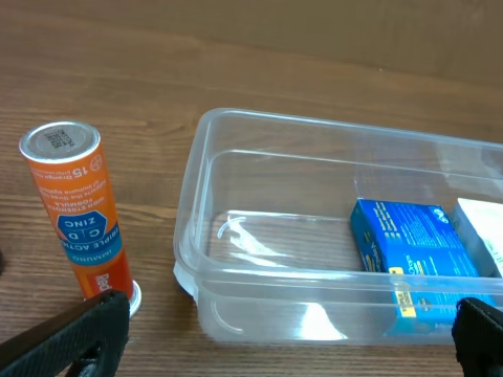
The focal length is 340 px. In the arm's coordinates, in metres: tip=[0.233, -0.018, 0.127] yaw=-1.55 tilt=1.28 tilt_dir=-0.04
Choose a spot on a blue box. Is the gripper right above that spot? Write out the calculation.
Blue box: at (409, 242)
Spot straight below the gripper: below the picture
Gap right in the picture ≈ 0.113 m
Gap up in the picture ≈ 0.118 m
Picture right, in the arm's axes = (cos(yaw), sin(yaw)) = (cos(-1.55), sin(-1.55)) = (0.021, -1.000)
Picture up, in the arm's axes = (-sin(yaw), cos(yaw)) = (1.000, 0.021)
Move = gap right × picture right + gap up × picture up = 0.113 × (0.021, -1.000) + 0.118 × (1.000, 0.021) = (0.120, -0.111) m
Target = tip + move = (0.233, -0.018) + (0.120, -0.111) = (0.353, -0.129) m
Distance to move = √(0.120² + (-0.111)²) = 0.163 m
Lined up (within 0.02 m)? 0.163 ≥ 0.02, so no
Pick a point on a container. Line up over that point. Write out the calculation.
Container: at (281, 172)
Spot straight below the gripper: below the picture
Gap right in the picture ≈ 0.010 m
Gap up in the picture ≈ 0.164 m
Picture right, in the arm's axes = (cos(yaw), sin(yaw)) = (cos(-1.55), sin(-1.55)) = (0.021, -1.000)
Picture up, in the arm's axes = (-sin(yaw), cos(yaw)) = (1.000, 0.021)
Move = gap right × picture right + gap up × picture up = 0.010 × (0.021, -1.000) + 0.164 × (1.000, 0.021) = (0.164, -0.007) m
Target = tip + move = (0.233, -0.018) + (0.164, -0.007) = (0.397, -0.025) m
Distance to move = √(0.164² + (-0.007)²) = 0.164 m
Lined up to begin with (within 0.02 m)? 0.164 ≥ 0.02, so no
